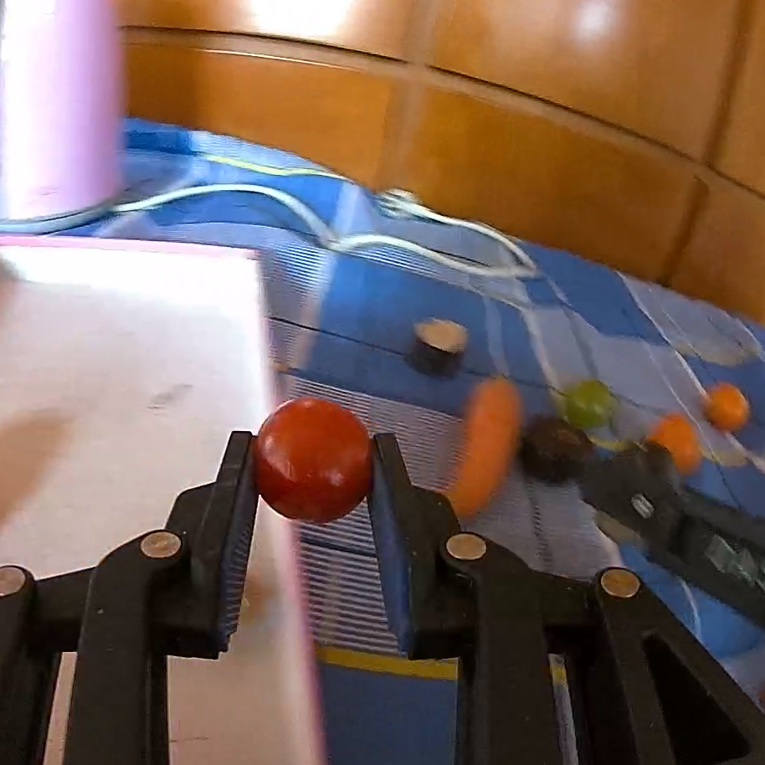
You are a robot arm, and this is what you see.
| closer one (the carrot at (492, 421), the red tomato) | the red tomato |
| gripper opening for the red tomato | 26 millimetres |
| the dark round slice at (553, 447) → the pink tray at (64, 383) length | 250 millimetres |
